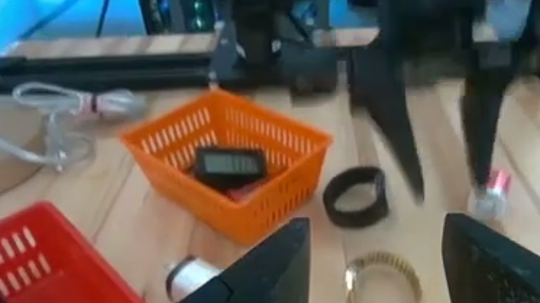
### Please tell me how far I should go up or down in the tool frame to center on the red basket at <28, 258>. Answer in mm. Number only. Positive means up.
-129

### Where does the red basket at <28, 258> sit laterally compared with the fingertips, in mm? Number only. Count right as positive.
-232

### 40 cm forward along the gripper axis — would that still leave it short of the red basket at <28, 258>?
no

